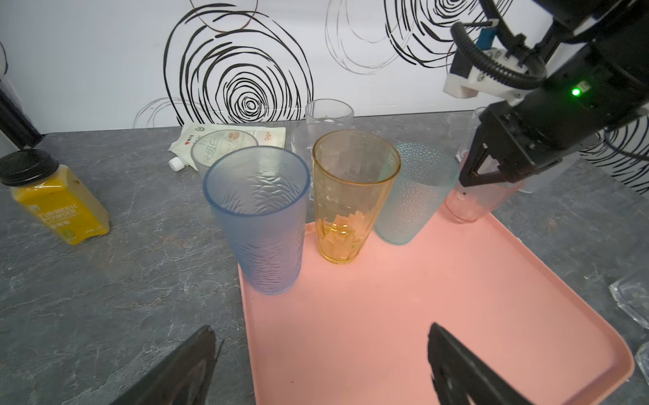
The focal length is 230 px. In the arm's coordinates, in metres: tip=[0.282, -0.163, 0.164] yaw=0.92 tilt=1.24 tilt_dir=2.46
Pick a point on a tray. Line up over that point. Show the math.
Tray: at (339, 335)
Where the gripper would land: (304, 394)
Gap right in the picture ≈ 0.034 m
Gap up in the picture ≈ 0.047 m
Picture right, in the arm's axes = (cos(yaw), sin(yaw)) = (cos(0.92), sin(0.92)) = (0.606, 0.796)
Picture up, in the arm's axes = (-sin(yaw), cos(yaw)) = (-0.796, 0.606)
Move = gap right × picture right + gap up × picture up = 0.034 × (0.606, 0.796) + 0.047 × (-0.796, 0.606) = (-0.017, 0.056) m
Goal = tip + move = (0.282, -0.163) + (-0.017, 0.056) = (0.265, -0.107) m
Length of the move = √((-0.017)² + 0.056²) = 0.059 m
Lined up already (within 0.02 m)? 0.059 ≥ 0.02, so no
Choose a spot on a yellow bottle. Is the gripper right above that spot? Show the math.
Yellow bottle: at (73, 214)
Where the gripper would land: (304, 394)
Gap right in the picture ≈ -0.278 m
Gap up in the picture ≈ 0.152 m
Picture right, in the arm's axes = (cos(yaw), sin(yaw)) = (cos(0.92), sin(0.92)) = (0.606, 0.796)
Picture up, in the arm's axes = (-sin(yaw), cos(yaw)) = (-0.796, 0.606)
Move = gap right × picture right + gap up × picture up = -0.278 × (0.606, 0.796) + 0.152 × (-0.796, 0.606) = (-0.289, -0.129) m
Goal = tip + move = (0.282, -0.163) + (-0.289, -0.129) = (-0.007, -0.292) m
Length of the move = √((-0.289)² + (-0.129)²) = 0.316 m
Lined up (within 0.02 m)? 0.316 ≥ 0.02, so no
